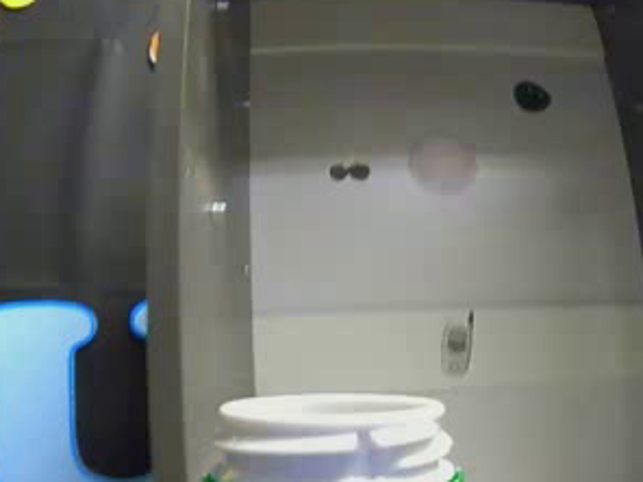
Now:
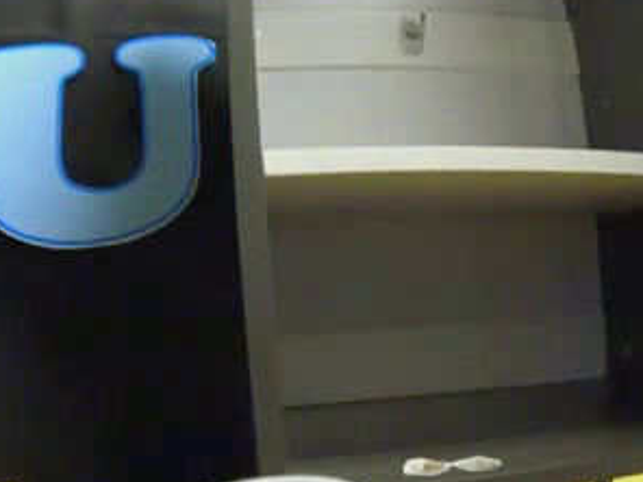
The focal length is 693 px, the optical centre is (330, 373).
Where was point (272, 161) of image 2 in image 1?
out of view
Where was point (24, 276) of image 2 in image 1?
out of view
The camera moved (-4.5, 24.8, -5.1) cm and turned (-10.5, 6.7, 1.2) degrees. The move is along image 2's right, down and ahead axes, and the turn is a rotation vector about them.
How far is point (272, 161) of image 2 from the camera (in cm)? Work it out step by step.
Same point in image 1: out of view, so can't triangulate
Estimated depth: about 34.2 cm
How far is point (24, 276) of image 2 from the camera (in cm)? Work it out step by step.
Same point in image 1: out of view, so can't triangulate
Estimated depth: about 75.1 cm
